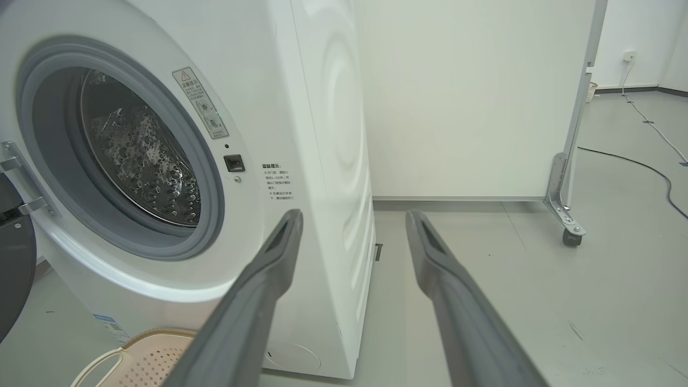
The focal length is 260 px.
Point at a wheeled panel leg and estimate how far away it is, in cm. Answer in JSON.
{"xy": [574, 231], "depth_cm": 73.8}
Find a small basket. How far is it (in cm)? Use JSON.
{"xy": [149, 353], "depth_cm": 52.4}
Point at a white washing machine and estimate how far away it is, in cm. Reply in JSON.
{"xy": [183, 129], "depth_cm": 31.2}
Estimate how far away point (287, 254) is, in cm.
8.8
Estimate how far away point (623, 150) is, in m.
1.247
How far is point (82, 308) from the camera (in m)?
0.815
